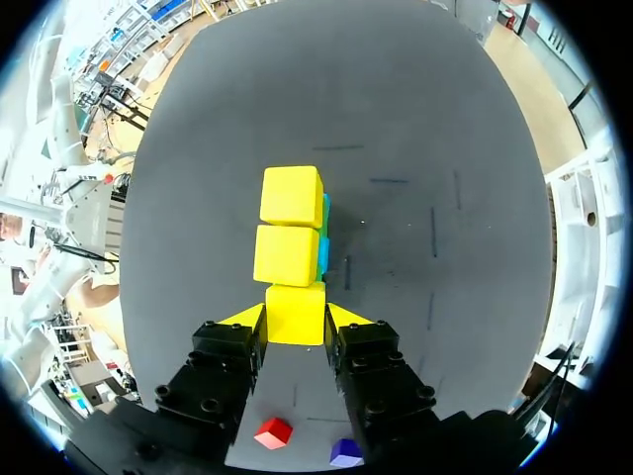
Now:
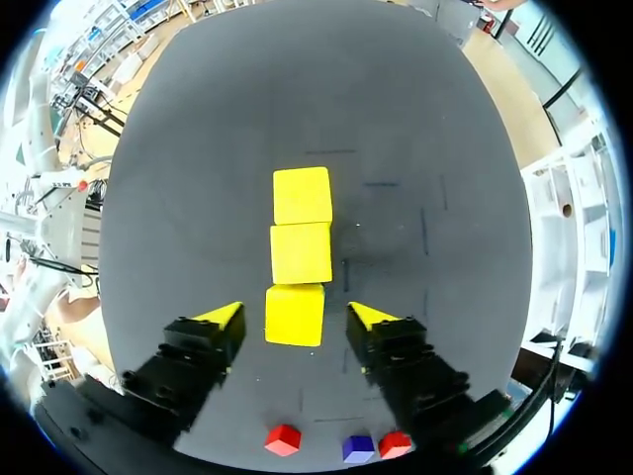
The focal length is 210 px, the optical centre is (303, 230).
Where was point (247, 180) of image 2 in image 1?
[258, 176]
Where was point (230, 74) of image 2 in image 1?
[245, 73]
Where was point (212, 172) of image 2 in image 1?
[226, 169]
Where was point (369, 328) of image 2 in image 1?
[337, 330]
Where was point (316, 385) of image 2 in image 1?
[314, 379]
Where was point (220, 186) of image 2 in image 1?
[233, 182]
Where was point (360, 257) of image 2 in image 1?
[364, 256]
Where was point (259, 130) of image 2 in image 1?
[270, 127]
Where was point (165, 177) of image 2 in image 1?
[184, 173]
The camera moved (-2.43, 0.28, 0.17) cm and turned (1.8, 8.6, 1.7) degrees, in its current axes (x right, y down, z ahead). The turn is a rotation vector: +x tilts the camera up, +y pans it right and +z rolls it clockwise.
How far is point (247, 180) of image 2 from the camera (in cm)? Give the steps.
In image 1: (258, 176)
Lens distortion: small
Without the rotation = (258, 176) rotated by (-1.8, -8.6, -1.7) degrees = (223, 183)
Parallax in x = 223 - 247 = -24 px
Pixels from centre = 223 - 303 = -80 px
Depth = (focal length * move right - pixels from centre * move ahead) / parallax = (210 * (-2.43) - (-80) * 0.17) / (-24) = (-510.3 - (-13.6)) / (-24) = -496.7 / (-24) = 20.7 cm
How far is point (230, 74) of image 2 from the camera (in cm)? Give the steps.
In image 1: (245, 73)
Lens distortion: too large to triangulate
Estimated depth ≈ 23.2 cm
